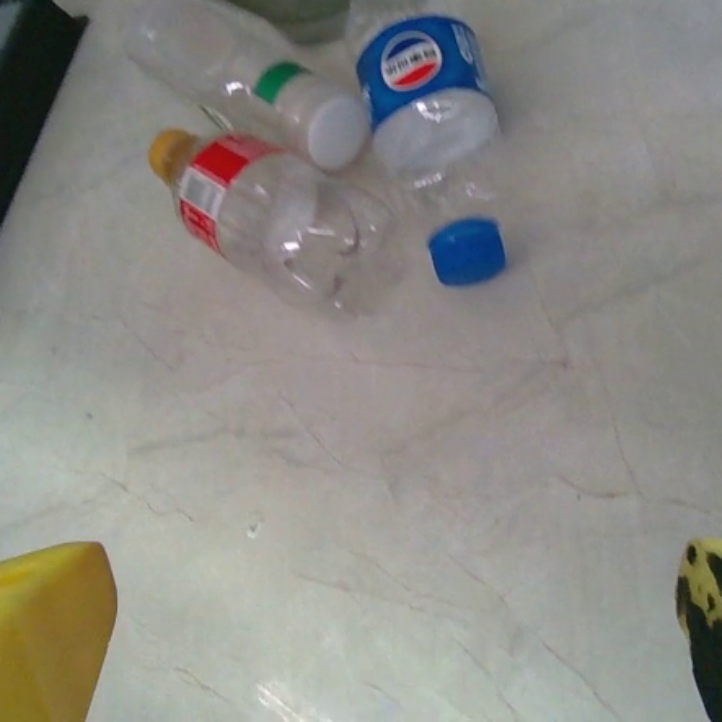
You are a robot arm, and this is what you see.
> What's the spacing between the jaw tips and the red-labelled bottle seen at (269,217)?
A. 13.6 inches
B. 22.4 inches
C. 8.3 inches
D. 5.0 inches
C
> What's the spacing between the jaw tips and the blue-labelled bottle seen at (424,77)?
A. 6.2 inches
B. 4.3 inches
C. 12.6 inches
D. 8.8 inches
D
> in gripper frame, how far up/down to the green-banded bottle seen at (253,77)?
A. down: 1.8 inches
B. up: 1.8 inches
B
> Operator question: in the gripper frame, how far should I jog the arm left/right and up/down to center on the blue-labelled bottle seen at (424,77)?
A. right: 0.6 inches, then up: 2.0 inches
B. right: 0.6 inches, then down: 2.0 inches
A
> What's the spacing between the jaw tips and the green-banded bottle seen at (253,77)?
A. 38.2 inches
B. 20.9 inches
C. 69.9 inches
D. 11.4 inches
D
